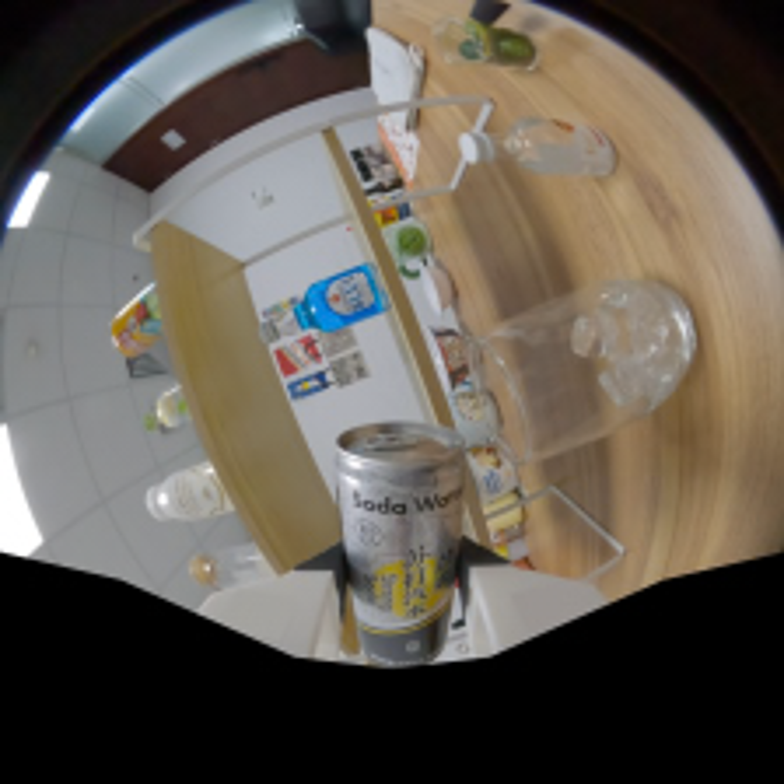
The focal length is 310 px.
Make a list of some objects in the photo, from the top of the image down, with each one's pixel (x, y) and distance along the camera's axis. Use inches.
1. clear plastic cup: [568, 372]; 3.9 in
2. wooden shelf: [243, 418]; 10.2 in
3. clear plastic bottle: [187, 495]; 8.8 in
4. clear plastic bottle: [236, 565]; 9.4 in

